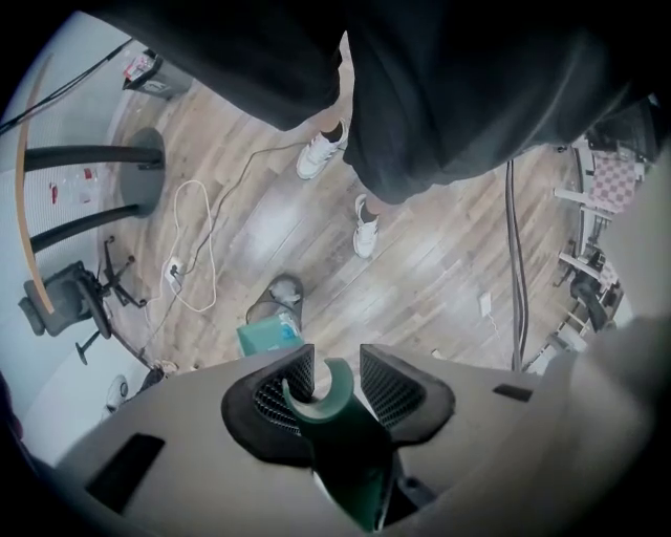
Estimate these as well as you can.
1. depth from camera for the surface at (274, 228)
Estimated at 27.5 in.
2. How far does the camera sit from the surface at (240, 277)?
That's 30.9 in.
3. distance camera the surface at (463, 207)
Estimated at 27.5 in.
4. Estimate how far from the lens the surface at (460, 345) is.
Estimated at 46.8 in.
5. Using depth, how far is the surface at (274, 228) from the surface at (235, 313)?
Around 24.1 in.
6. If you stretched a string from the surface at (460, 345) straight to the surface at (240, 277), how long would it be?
Close to 74.7 in.
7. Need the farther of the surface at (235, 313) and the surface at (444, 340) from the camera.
The more distant is the surface at (444, 340).
